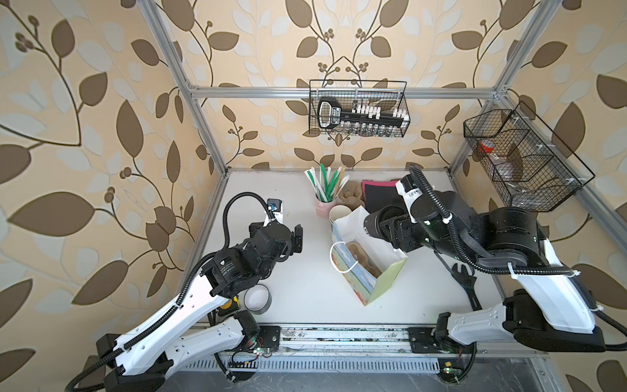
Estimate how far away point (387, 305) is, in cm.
82.3
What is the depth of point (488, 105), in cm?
95.7
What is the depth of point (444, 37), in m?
0.795
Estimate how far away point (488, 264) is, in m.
0.347
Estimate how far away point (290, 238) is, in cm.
49.2
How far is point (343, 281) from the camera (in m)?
0.877
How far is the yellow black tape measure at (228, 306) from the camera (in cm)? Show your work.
Edge pixels: (218, 312), (238, 301)
Physical span ≈ 7.4 cm
Apparent span = √((238 − 218)² + (312 − 301)²) = 23 px
Focal length ≈ 240 px
Distance = focal length × physical span ÷ apparent span = 240 × 7.4 ÷ 23 = 77.2 cm
